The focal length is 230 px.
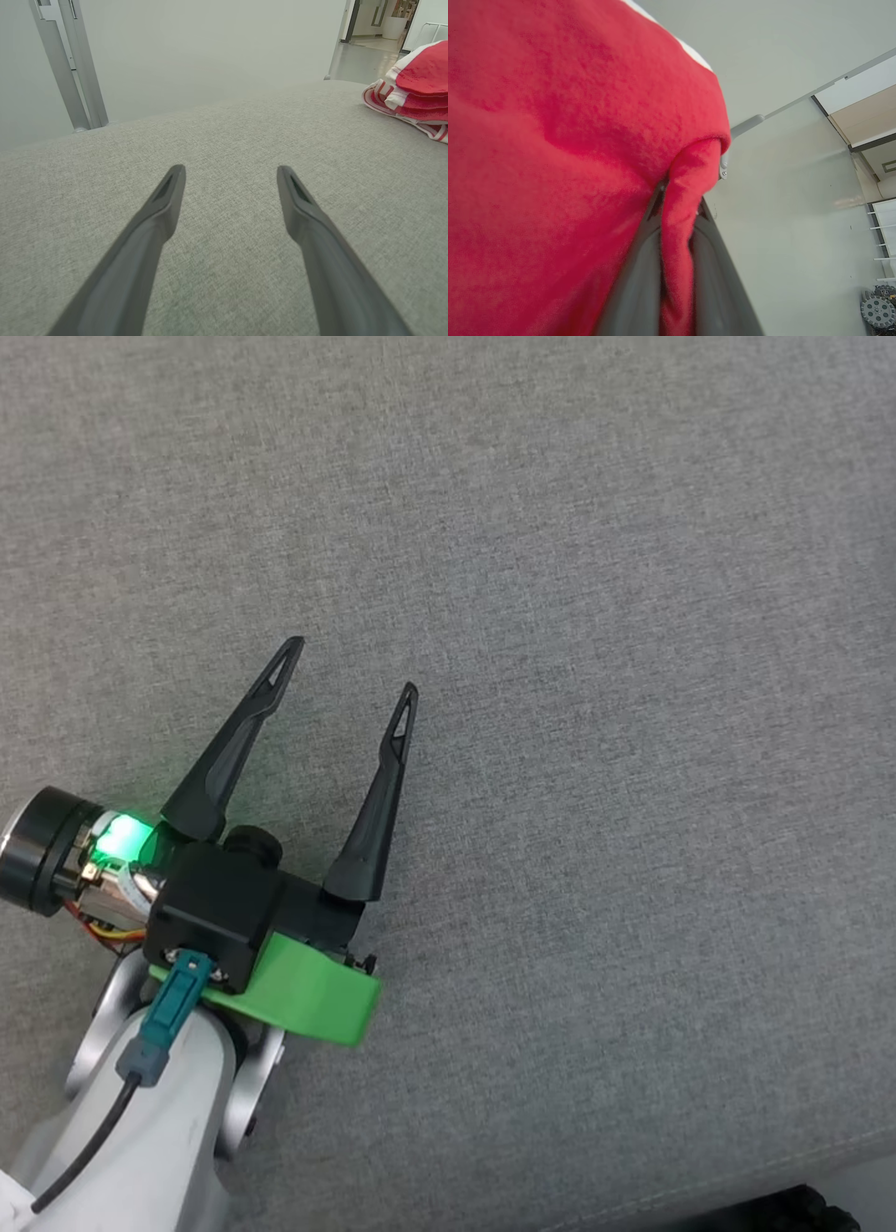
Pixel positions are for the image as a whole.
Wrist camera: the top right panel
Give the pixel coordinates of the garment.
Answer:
(509, 163)

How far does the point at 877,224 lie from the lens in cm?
286.3

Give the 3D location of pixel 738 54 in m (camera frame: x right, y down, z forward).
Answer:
(0.184, -0.310, 0.628)

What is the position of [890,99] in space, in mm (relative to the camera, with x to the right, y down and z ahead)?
(2771, -874, 2863)

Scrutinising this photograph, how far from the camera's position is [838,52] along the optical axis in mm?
601

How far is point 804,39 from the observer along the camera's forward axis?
57.7 centimetres

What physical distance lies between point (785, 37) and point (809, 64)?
4.81 inches

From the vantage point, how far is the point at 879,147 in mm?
3395

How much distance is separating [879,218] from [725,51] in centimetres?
345.3

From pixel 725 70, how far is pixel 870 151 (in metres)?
4.035

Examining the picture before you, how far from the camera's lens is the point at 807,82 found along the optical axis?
697mm

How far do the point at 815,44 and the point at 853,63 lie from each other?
0.485 feet

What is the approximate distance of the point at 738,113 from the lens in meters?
0.823

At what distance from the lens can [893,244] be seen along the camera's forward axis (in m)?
2.602

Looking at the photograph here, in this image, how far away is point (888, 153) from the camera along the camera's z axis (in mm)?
3471
